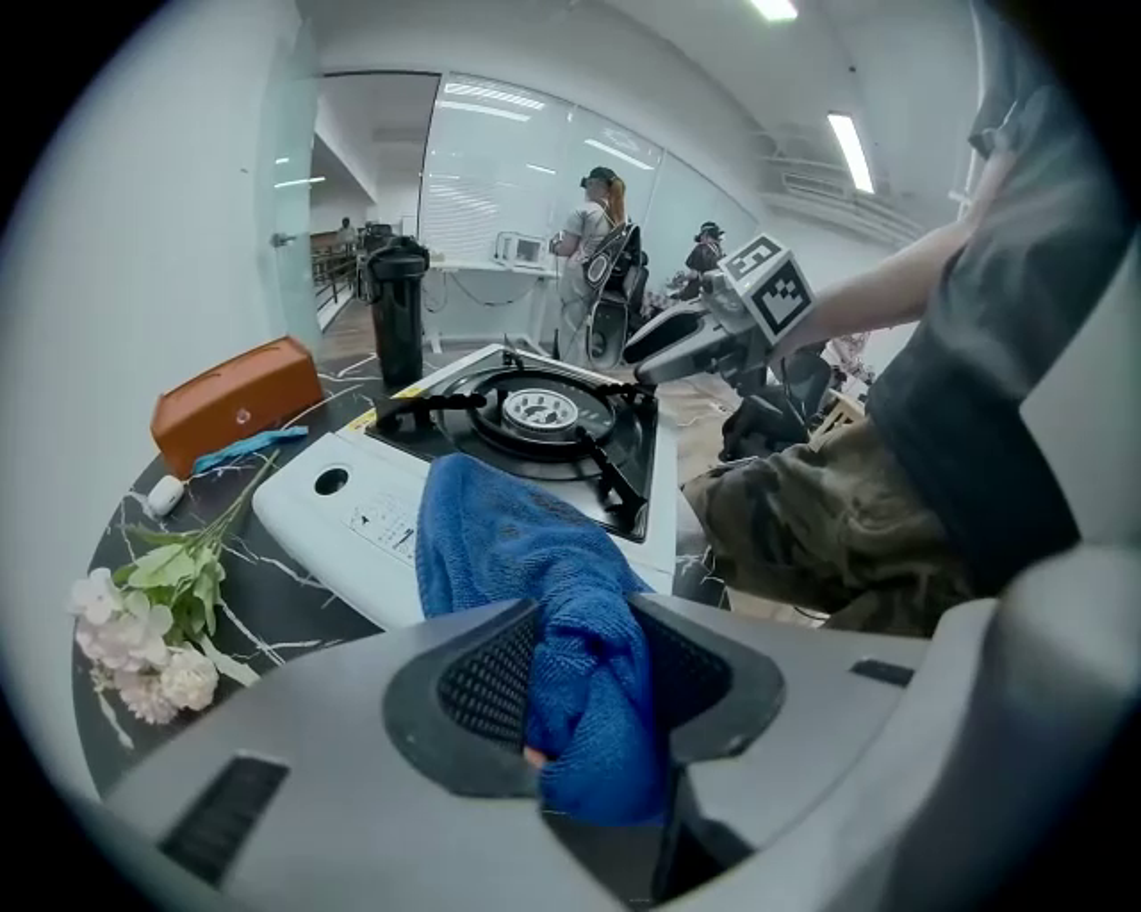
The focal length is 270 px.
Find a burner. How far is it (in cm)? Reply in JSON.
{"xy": [544, 414], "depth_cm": 23.1}
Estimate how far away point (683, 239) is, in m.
2.502
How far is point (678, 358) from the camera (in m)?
0.244
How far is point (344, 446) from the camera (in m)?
0.156
